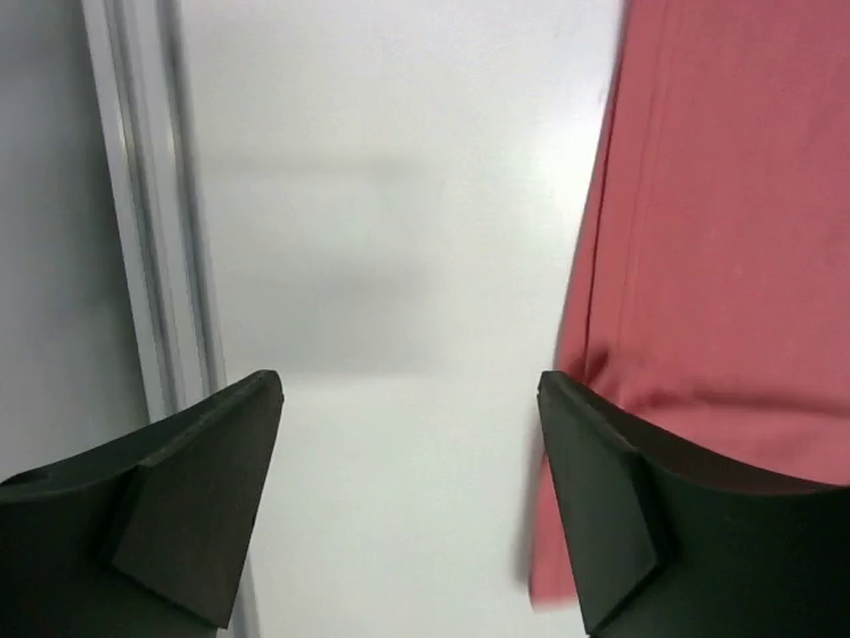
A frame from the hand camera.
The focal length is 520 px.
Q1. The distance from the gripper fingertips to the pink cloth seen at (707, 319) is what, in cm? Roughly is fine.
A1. My estimate: 16 cm.

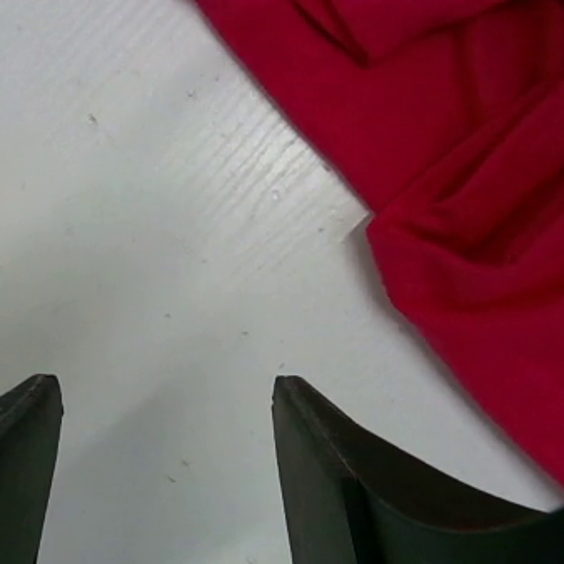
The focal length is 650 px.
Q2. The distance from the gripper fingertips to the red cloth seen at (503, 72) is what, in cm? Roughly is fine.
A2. My estimate: 16 cm.

